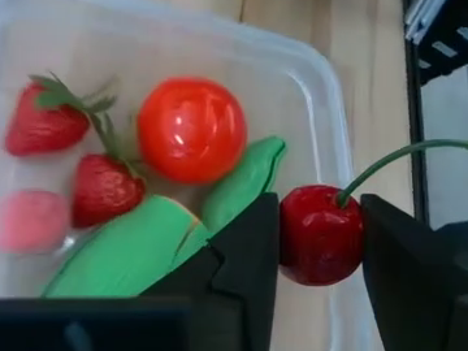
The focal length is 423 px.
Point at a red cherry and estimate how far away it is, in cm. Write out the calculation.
Pixel: (320, 234)
Endpoints: (321, 185), (321, 285)
Size in the image = 285 - 185 = 100 px
True size ~ 2.4 cm
Depth = focal length * true size / size in the image = 423 * 2.4 / 100 = 10.2 cm
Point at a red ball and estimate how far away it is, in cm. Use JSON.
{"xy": [193, 130], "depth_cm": 22.0}
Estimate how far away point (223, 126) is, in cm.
23.0
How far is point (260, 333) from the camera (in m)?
0.074
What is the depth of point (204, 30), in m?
0.292
